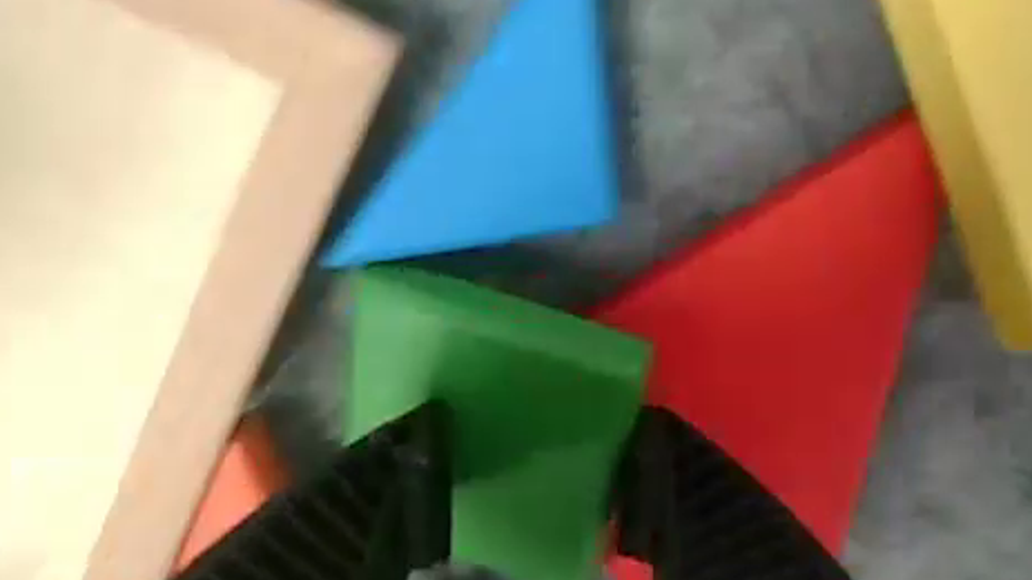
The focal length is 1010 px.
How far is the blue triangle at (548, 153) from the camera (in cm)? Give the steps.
Real size: about 2.3 cm
Edges: (451, 85), (619, 203)
Size in the image = sqrt((619 - 451)^2 + (203 - 85)^2) = 205 px
Distance = focal length * real size / size in the image = 1010 * 2.3 / 205 = 11.3 cm
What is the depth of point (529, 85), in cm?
11.0
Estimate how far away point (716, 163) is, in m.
0.122
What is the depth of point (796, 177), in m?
0.120
